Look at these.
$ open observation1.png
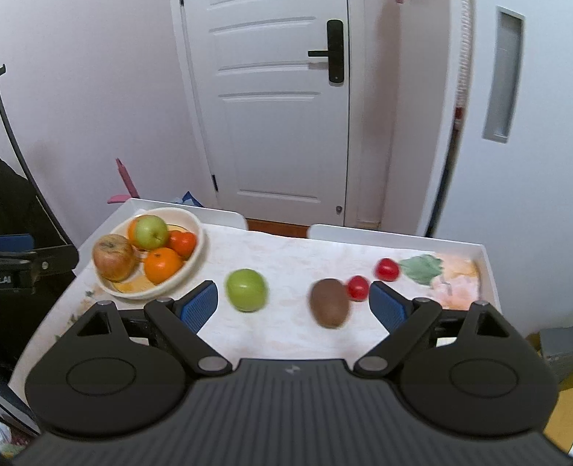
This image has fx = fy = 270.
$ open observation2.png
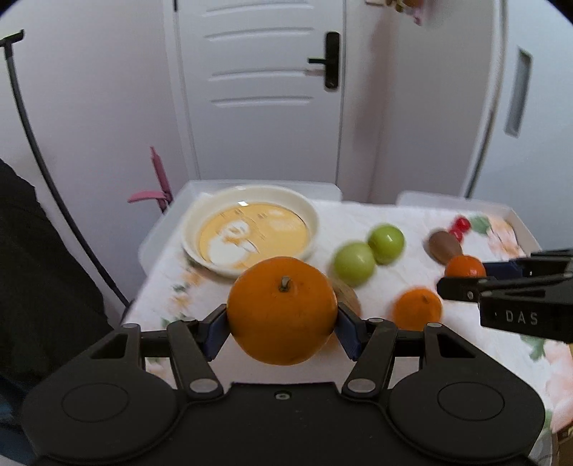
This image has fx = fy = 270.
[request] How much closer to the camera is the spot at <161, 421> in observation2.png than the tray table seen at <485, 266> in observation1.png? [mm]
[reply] 263 millimetres
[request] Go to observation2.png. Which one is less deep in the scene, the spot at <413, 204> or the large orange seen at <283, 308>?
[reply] the large orange seen at <283, 308>
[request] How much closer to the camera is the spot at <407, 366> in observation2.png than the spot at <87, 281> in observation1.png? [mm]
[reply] 136 millimetres
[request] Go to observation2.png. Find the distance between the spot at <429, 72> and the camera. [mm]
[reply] 552 millimetres
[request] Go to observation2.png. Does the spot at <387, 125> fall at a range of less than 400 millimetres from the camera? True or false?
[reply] false
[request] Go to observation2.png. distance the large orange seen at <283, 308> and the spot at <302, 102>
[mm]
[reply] 1227 millimetres
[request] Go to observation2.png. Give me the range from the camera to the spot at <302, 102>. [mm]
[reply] 1118 millimetres
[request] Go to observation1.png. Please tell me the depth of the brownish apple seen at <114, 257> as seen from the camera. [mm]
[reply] 343 millimetres
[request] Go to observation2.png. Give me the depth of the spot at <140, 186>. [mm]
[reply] 984 millimetres
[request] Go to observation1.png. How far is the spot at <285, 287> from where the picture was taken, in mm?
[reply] 367 millimetres
